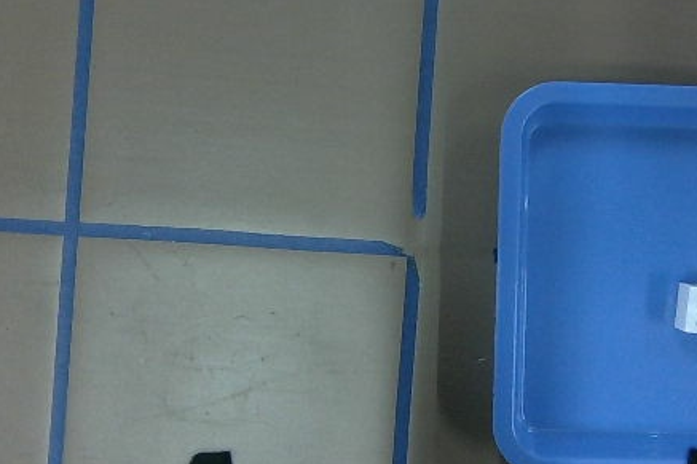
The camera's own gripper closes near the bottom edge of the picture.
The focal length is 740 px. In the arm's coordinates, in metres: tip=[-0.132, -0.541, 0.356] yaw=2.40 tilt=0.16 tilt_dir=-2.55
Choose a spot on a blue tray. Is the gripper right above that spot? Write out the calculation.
Blue tray: at (641, 190)
Going straight down, the gripper lands at: (409, 294)
Offset right in the picture ≈ 0.167 m
Offset up in the picture ≈ 0.072 m
Picture right, in the arm's axes = (cos(yaw), sin(yaw)) = (cos(2.40), sin(2.40)) = (-0.737, 0.675)
Picture up, in the arm's axes = (-sin(yaw), cos(yaw)) = (-0.675, -0.737)
Move = offset right × picture right + offset up × picture up = 0.167 × (-0.737, 0.675) + 0.072 × (-0.675, -0.737) = (-0.172, 0.060) m
Goal = tip + move = (-0.132, -0.541) + (-0.172, 0.060) = (-0.304, -0.481) m
Distance to move = √((-0.172)² + 0.060²) = 0.182 m
Lined up (within 0.02 m)? 0.182 ≥ 0.02, so no
